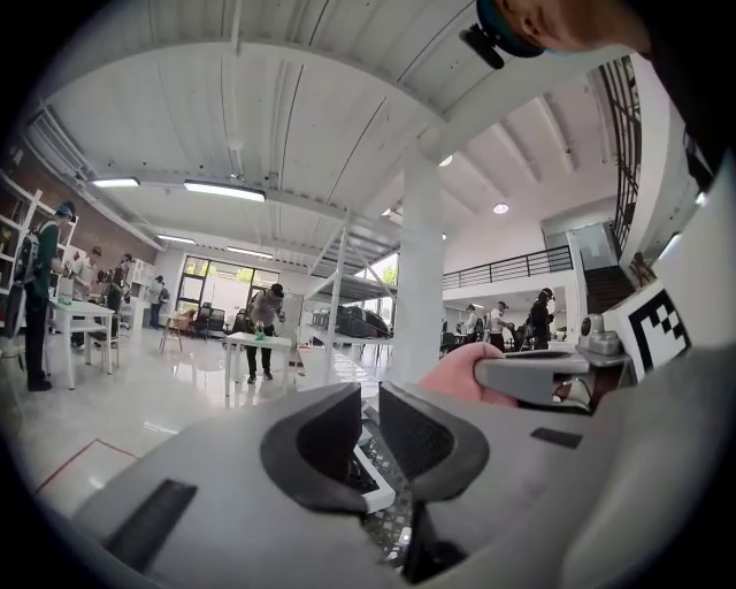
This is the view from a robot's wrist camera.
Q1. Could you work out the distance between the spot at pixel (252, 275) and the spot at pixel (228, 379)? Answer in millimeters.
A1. 4043 mm.

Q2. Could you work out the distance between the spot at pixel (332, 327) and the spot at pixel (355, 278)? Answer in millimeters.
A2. 367 mm.

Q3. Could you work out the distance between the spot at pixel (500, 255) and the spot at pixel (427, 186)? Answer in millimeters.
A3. 5732 mm.

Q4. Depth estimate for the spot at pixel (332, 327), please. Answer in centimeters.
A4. 104 cm.

